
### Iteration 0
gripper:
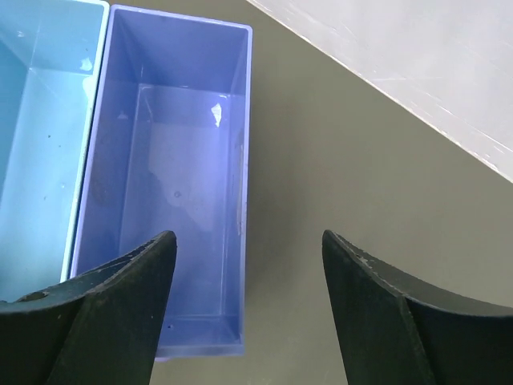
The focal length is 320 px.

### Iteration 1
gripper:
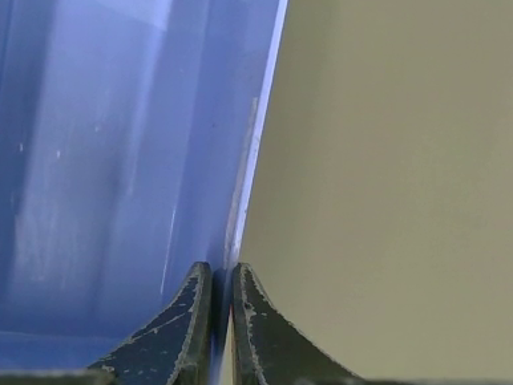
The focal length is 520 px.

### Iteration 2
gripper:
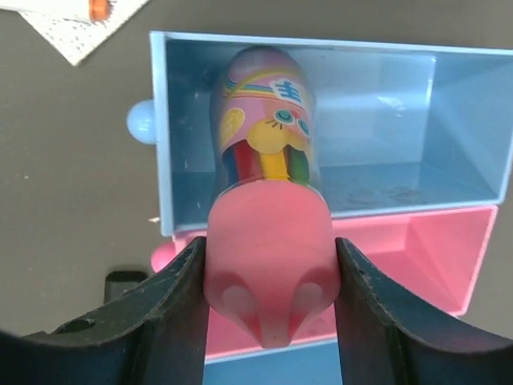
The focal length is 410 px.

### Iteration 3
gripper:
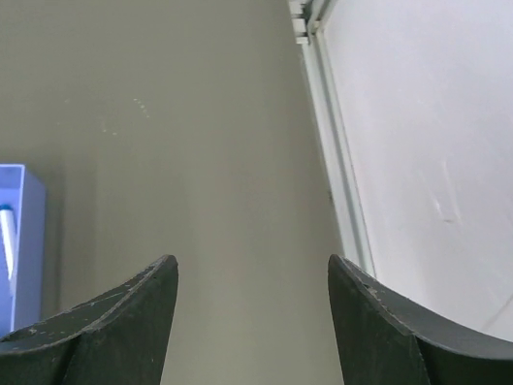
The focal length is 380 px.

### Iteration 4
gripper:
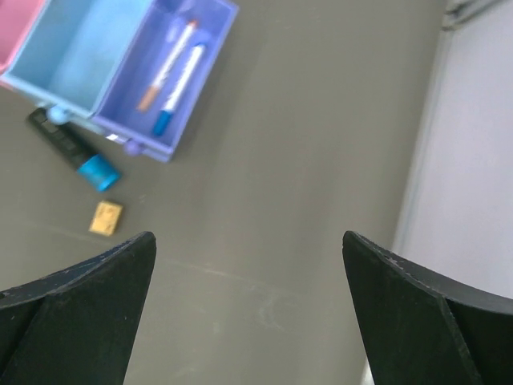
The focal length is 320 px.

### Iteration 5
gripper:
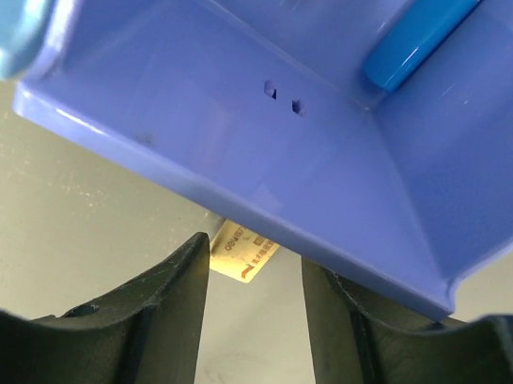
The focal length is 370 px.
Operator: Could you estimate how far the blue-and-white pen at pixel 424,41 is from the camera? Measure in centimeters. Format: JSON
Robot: {"result_cm": 9.8}
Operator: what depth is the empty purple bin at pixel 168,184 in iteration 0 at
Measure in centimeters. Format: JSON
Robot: {"result_cm": 21.7}
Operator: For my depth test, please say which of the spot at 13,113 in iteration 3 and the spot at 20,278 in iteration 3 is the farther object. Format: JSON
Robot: {"result": "spot at 13,113 in iteration 3"}
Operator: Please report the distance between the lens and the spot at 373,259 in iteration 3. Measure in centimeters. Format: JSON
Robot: {"result_cm": 49.2}
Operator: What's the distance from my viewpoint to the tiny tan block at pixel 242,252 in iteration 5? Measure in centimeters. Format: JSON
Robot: {"result_cm": 14.7}
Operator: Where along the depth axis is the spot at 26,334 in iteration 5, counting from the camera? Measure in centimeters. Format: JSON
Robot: {"result_cm": 3.8}
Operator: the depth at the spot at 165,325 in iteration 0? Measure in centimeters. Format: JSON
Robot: {"result_cm": 17.9}
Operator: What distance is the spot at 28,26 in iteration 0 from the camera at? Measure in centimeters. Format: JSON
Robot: {"result_cm": 18.8}
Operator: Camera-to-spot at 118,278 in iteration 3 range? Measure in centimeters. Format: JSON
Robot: {"result_cm": 40.1}
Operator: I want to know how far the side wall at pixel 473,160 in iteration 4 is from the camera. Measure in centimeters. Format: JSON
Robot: {"result_cm": 43.6}
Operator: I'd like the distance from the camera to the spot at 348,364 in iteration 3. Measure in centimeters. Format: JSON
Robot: {"result_cm": 11.3}
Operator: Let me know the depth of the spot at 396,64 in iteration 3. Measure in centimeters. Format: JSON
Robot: {"result_cm": 40.4}
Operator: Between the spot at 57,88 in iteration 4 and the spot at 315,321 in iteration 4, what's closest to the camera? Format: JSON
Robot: {"result": "spot at 57,88 in iteration 4"}
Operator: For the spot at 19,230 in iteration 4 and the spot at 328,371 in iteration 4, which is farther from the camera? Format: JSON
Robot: {"result": "spot at 328,371 in iteration 4"}
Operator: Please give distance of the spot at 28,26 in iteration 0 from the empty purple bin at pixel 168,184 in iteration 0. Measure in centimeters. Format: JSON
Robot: {"result_cm": 12.5}
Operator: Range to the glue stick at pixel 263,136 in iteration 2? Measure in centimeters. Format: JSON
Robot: {"result_cm": 14.5}
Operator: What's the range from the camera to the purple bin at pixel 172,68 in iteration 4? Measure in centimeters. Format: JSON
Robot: {"result_cm": 36.4}
